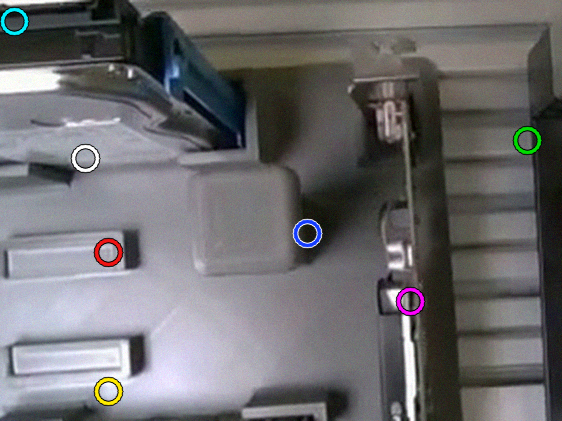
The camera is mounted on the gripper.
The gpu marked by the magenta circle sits 256 millimetres from the camera.
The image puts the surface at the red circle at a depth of 342 millimetres.
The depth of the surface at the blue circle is 340 millimetres.
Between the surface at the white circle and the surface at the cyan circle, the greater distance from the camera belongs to the surface at the white circle.
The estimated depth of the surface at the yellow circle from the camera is 349 millimetres.
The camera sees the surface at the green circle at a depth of 332 millimetres.
